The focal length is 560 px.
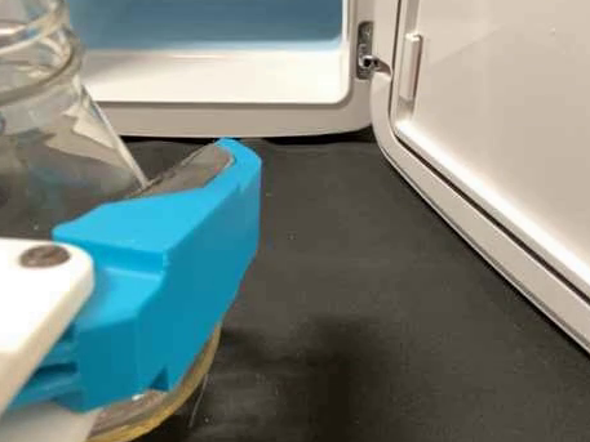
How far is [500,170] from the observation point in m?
0.257

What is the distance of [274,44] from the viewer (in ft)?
1.463

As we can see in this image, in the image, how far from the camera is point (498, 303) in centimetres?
25.7

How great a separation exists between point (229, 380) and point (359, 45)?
21.8 cm

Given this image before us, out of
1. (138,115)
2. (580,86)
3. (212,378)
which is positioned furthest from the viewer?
(138,115)

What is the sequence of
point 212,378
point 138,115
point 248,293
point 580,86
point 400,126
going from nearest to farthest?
point 580,86
point 212,378
point 248,293
point 400,126
point 138,115

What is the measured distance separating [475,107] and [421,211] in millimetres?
71

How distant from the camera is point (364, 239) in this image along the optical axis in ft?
0.980

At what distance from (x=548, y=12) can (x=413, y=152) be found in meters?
0.114

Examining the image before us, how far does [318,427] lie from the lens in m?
0.211

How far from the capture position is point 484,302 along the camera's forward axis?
258 mm

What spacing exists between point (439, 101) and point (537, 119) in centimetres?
7.0

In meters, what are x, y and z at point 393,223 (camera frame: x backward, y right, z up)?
(-0.308, 0.054, -0.001)

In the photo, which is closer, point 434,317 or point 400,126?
point 434,317

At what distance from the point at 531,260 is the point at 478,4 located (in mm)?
113

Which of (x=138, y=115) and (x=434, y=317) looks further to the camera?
(x=138, y=115)

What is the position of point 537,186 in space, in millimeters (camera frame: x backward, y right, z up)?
(-236, 102, 15)

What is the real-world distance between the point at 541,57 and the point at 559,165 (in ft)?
0.139

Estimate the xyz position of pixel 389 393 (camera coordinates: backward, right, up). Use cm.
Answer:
(-22.1, 3.8, -6.9)

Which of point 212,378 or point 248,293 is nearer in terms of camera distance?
point 212,378

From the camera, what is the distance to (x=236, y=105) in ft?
1.220

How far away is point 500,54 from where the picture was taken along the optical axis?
0.241m

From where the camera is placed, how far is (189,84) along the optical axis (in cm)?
39.4
